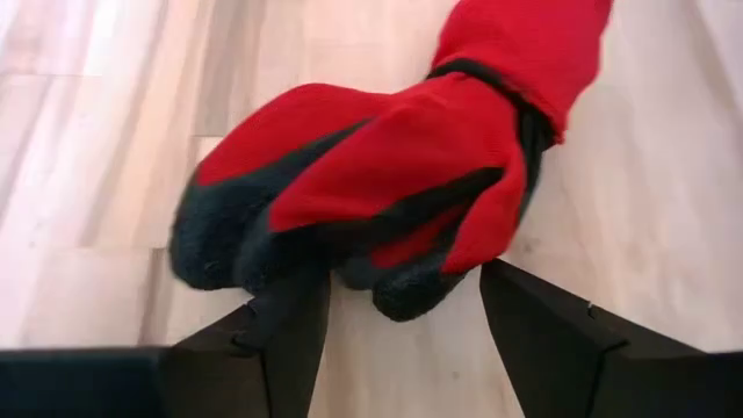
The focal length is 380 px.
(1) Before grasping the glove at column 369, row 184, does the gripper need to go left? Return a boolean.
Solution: True
